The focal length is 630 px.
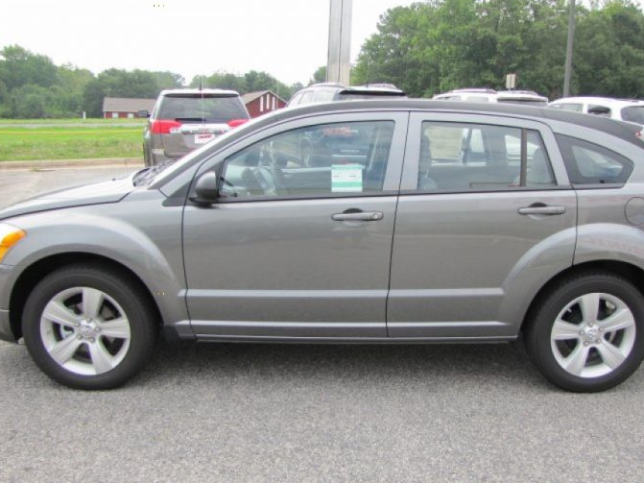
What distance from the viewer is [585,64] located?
58.2 m

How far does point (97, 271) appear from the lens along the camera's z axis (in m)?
3.64

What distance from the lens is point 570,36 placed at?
70.8ft

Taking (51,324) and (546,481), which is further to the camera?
(51,324)

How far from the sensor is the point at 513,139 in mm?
3705

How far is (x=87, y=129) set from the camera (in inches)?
1168

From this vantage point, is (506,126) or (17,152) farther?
(17,152)

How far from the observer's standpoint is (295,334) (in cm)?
368

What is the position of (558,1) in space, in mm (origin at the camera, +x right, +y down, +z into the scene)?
(23723, -24106, 62660)

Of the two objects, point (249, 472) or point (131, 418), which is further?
point (131, 418)

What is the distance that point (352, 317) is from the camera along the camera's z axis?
143 inches

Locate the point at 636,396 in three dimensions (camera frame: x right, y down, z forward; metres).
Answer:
(1.86, 0.91, 3.65)

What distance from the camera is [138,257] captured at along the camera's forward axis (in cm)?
358

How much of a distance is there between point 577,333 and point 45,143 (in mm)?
19752

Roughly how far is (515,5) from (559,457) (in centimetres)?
6438

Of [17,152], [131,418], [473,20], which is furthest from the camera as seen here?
[473,20]

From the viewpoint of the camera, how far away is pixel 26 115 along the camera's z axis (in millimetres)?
38544

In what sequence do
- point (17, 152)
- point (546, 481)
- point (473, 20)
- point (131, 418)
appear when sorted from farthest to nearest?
point (473, 20)
point (17, 152)
point (131, 418)
point (546, 481)

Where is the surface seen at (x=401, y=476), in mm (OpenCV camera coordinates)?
(360, 1061, 2829)

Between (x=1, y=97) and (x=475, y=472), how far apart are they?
3570 centimetres

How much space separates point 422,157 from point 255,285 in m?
1.22

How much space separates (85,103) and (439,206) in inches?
1554

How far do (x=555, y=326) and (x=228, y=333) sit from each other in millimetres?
1897
